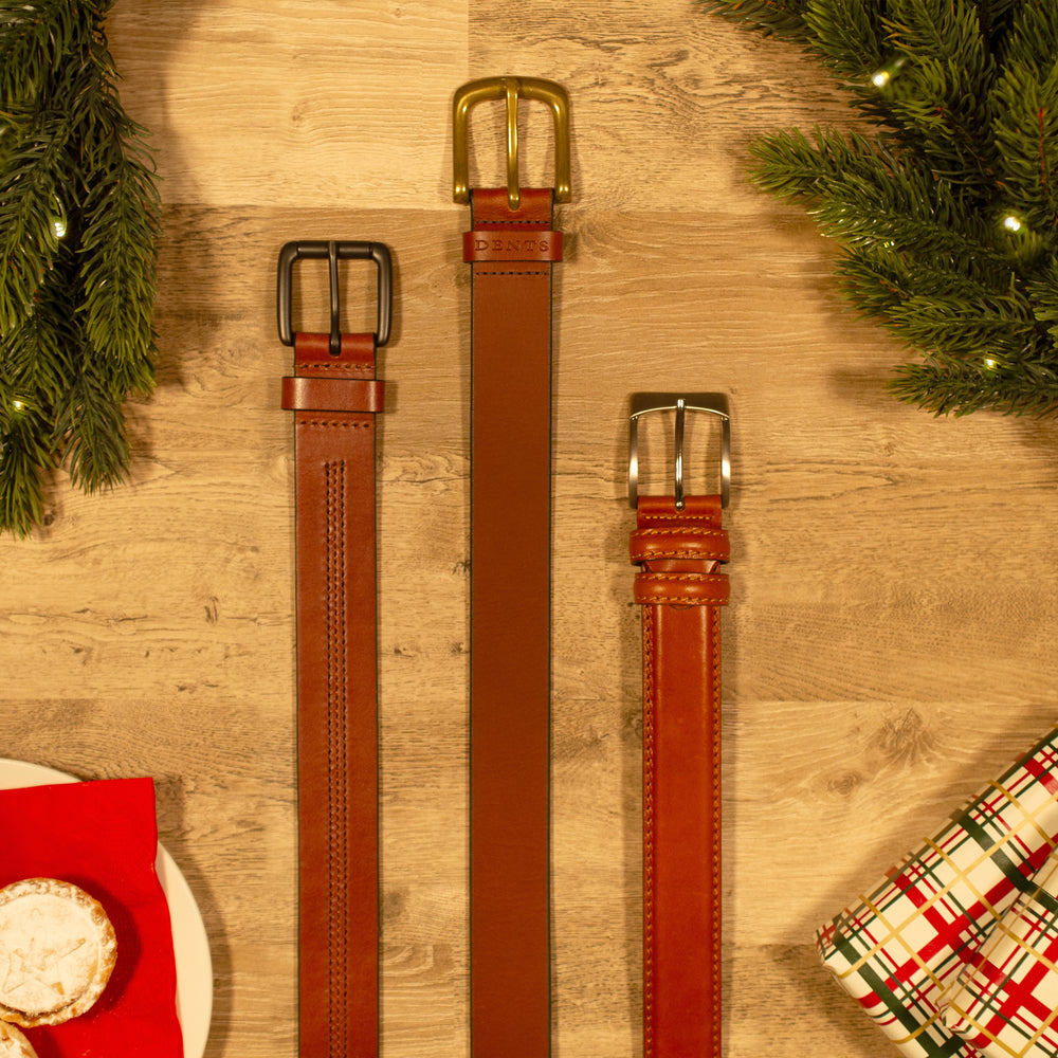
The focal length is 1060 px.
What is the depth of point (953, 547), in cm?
48.2
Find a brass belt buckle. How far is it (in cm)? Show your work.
Location: (512, 131)
Endpoints: (453, 171), (565, 93)
Size in the image = sqrt((565 - 453)^2 + (171 - 93)^2) = 136 px
Physical size: about 6.0 cm
Depth = focal length * physical size / size in the image = 1060 * 6.0 / 136 = 46.8 cm
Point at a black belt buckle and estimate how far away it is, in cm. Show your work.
Location: (335, 305)
Endpoints: (277, 285), (393, 284)
Size in the image = sqrt((393 - 277)^2 + (285 - 284)^2) = 116 px
Physical size: about 5.1 cm
Depth = focal length * physical size / size in the image = 1060 * 5.1 / 116 = 46.6 cm
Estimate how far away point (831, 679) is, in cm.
48.2
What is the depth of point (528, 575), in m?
0.47
